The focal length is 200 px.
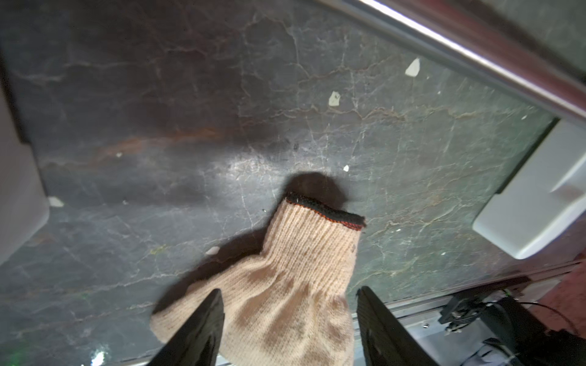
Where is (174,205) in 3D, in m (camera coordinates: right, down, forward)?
(-0.064, 0.012, 0.113)

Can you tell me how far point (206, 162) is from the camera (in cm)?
10.6

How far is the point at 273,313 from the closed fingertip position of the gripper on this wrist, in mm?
44

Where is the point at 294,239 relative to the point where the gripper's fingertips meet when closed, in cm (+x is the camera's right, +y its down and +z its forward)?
(0.2, -1.7, 3.1)

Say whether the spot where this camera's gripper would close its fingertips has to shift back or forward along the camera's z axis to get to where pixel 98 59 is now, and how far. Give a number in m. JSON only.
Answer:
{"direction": "back", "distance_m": 0.020}

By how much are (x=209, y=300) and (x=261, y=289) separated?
5.1 centimetres

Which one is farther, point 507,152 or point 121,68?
point 507,152

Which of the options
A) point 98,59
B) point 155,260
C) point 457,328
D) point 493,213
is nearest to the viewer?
point 98,59

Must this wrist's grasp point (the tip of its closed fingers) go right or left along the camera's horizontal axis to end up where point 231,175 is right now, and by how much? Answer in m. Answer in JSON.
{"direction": "left", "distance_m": 0.033}

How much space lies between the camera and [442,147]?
151 millimetres

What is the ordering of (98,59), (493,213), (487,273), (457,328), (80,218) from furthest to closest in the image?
(457,328) > (487,273) > (493,213) > (80,218) > (98,59)

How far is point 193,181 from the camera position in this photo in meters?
0.109

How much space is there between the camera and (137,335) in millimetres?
156

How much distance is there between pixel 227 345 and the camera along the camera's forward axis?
0.439ft

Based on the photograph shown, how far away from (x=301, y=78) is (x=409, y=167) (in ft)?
0.342

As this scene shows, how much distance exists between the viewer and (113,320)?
5.60 inches

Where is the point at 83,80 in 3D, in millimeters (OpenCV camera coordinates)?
(-78, -36, 77)

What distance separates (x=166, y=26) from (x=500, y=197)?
0.288 metres

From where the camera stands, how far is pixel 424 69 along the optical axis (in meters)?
0.116

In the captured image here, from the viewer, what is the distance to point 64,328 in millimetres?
133

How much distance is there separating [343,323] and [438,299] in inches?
10.51

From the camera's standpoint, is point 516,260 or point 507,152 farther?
point 516,260

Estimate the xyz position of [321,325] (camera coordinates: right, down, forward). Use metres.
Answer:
(0.020, 0.086, 0.130)

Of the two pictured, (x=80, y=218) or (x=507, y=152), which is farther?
(x=507, y=152)

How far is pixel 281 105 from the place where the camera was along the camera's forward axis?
103 mm

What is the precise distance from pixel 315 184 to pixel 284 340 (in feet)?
0.303

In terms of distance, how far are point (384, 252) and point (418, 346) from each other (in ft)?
0.473
